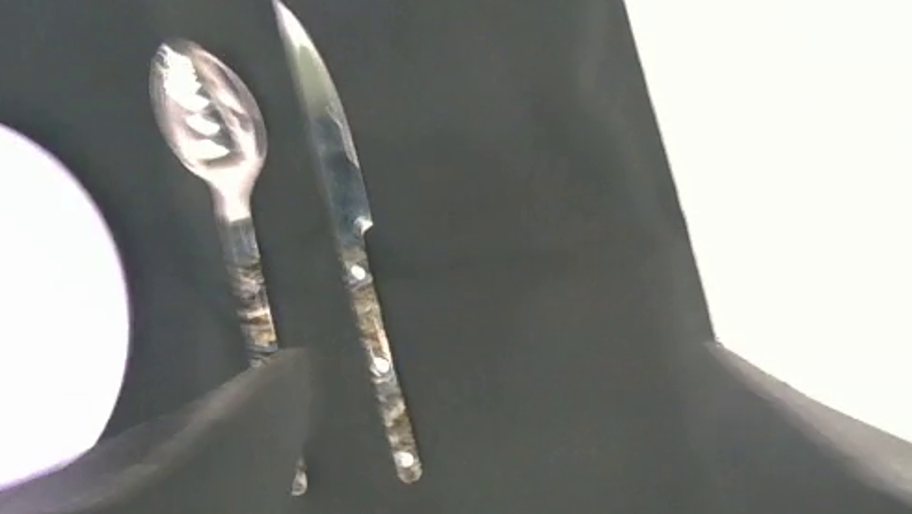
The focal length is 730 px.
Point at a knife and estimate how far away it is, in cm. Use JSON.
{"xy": [328, 129], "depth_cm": 35.0}
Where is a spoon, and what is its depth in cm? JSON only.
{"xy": [207, 112], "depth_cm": 33.2}
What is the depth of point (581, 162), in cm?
34.6
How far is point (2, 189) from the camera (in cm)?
35.0
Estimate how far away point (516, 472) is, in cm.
35.0
